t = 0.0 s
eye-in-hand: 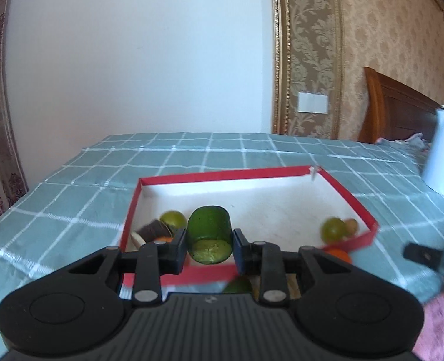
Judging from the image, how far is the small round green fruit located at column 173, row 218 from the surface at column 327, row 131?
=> ~964 mm
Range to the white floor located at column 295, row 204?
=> ~328 mm
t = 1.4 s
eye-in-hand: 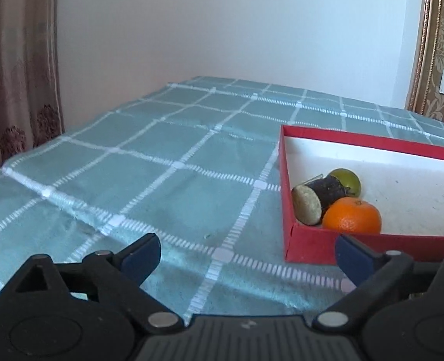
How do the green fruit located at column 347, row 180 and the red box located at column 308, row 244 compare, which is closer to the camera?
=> The red box
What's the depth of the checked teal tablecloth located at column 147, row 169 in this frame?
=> ~287 mm
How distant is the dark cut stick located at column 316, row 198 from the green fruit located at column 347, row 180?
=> ~44 mm
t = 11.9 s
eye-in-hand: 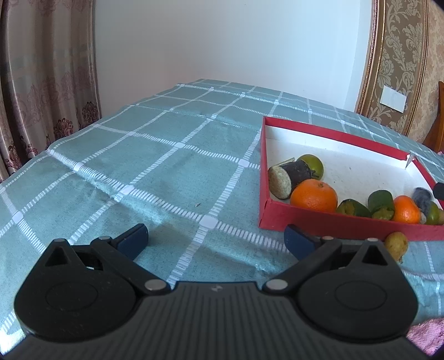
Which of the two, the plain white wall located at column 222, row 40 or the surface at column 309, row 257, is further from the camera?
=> The plain white wall located at column 222, row 40
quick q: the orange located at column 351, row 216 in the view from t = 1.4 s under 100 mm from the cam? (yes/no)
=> No
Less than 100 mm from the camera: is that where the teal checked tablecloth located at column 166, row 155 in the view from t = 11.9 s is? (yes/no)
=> No
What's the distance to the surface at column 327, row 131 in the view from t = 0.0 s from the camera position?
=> ~968 mm
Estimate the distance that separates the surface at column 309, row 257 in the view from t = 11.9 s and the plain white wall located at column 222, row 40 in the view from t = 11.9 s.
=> ~843 mm
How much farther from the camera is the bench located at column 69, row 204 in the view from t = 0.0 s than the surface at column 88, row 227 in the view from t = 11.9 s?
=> 160 mm
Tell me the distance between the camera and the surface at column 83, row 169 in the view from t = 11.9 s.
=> ~207 mm
